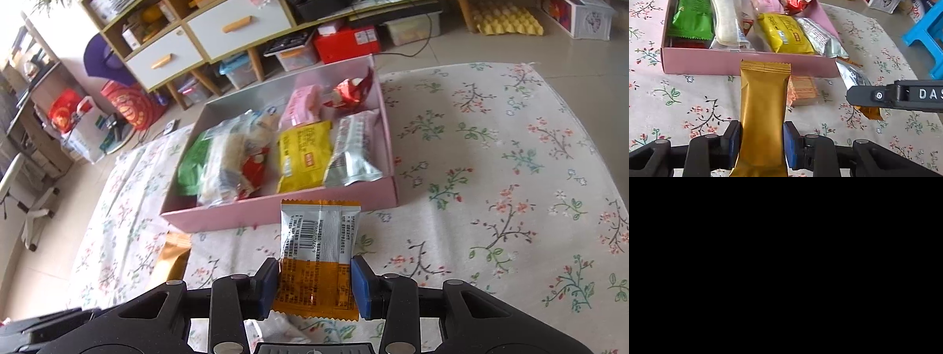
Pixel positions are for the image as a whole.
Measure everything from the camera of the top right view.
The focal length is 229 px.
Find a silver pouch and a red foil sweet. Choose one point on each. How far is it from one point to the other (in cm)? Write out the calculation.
Silver pouch: at (819, 38), depth ≈ 29.4 cm
Red foil sweet: at (795, 1), depth ≈ 38.0 cm
Difference across the image ≈ 7.9 cm
Depth difference = 38.0 - 29.4 = 8.6 cm
Distance = sqrt(difference across the image^2 + depth difference^2) = sqrt(7.9^2 + 8.6^2) = 11.7 cm
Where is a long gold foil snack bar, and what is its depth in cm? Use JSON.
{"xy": [763, 125], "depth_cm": 13.5}
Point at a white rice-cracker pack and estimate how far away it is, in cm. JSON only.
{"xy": [726, 24], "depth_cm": 25.2}
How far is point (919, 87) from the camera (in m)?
0.12
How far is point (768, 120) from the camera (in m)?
0.14
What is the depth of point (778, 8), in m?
0.34
